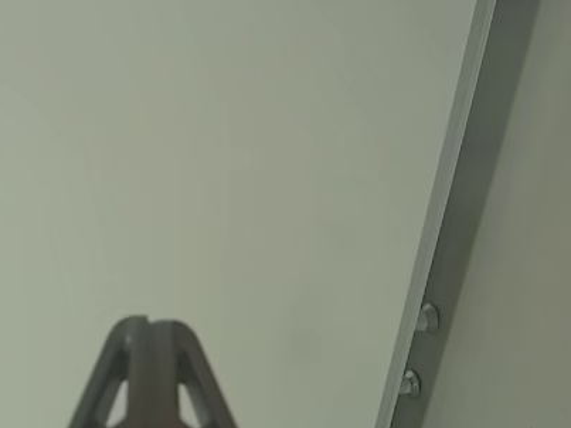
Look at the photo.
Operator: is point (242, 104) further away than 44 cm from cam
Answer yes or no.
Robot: Yes.
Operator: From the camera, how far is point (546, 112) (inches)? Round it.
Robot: 28 in.
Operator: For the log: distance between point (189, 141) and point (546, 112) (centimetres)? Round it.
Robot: 33 cm.
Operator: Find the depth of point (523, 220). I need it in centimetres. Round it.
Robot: 75 cm.
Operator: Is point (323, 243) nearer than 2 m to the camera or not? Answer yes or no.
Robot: Yes.
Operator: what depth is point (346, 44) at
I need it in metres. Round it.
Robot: 0.73 m.
